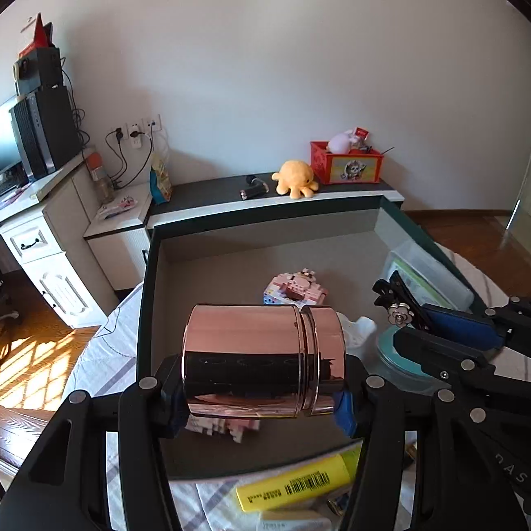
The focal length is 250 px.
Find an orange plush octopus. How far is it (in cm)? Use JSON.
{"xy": [296, 177], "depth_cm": 100.3}
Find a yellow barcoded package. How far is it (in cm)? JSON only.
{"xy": [296, 483], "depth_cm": 11.8}
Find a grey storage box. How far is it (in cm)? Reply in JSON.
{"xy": [224, 262], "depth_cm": 28.2}
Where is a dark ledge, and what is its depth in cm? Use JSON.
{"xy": [206, 195], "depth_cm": 108.5}
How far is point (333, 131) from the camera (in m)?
1.151
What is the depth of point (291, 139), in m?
1.155
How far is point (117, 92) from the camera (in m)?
0.812
